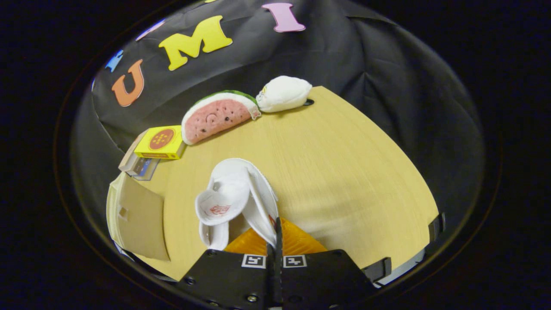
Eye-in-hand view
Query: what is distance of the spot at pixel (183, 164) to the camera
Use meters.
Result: 0.399 meters
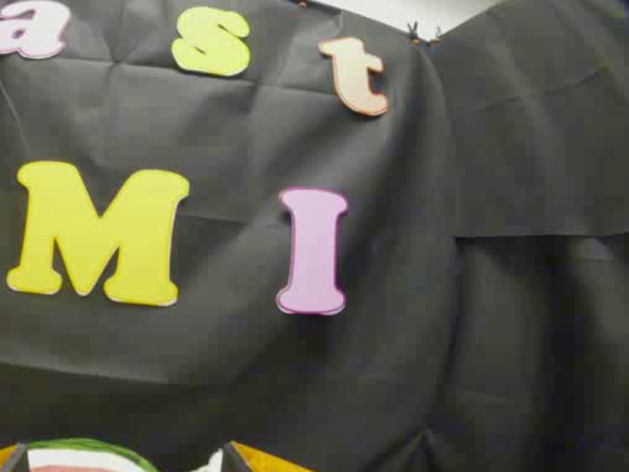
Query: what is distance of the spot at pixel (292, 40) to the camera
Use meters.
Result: 0.980 meters
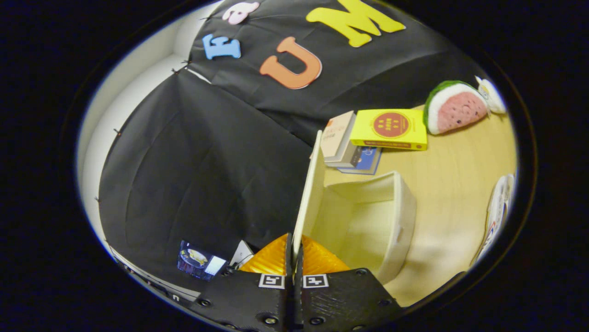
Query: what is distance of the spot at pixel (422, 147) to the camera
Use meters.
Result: 0.339 meters
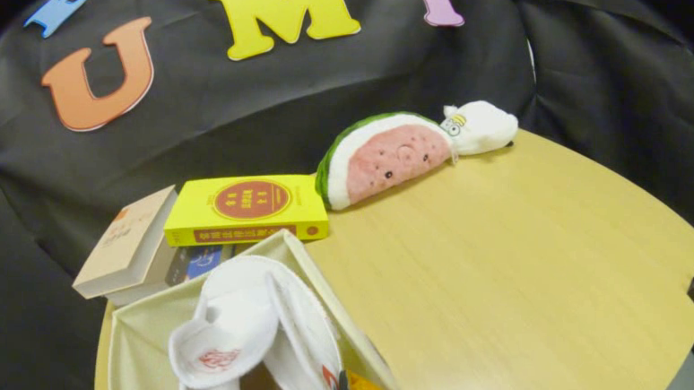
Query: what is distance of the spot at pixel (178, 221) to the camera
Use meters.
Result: 0.405 meters
